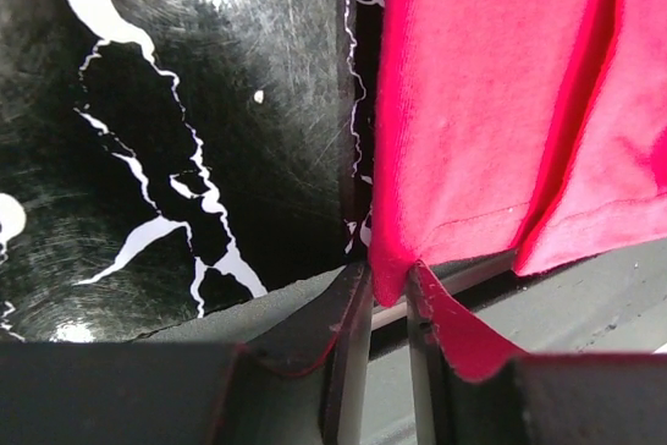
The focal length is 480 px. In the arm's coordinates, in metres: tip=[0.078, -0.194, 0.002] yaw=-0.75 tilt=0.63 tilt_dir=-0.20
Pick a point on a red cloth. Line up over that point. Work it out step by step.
Red cloth: pixel (574, 51)
Going straight down, the gripper lands at: (386, 268)
Error right in the picture ≈ 0.053 m
Error up in the picture ≈ 0.063 m
Picture right, in the arm's axes = (cos(yaw), sin(yaw)) = (cos(-0.75), sin(-0.75)) = (0.732, -0.682)
Picture up, in the arm's axes = (-sin(yaw), cos(yaw)) = (0.682, 0.732)
Move = error right * picture right + error up * picture up = 0.053 * (0.732, -0.682) + 0.063 * (0.682, 0.732) = (0.082, 0.010) m
Target = tip + move = (0.078, -0.194) + (0.082, 0.010) = (0.160, -0.184) m
Length of the move = sqrt(0.082^2 + 0.010^2) = 0.083 m
Lined up to begin with (within 0.02 m)? 0.083 >= 0.02, so no
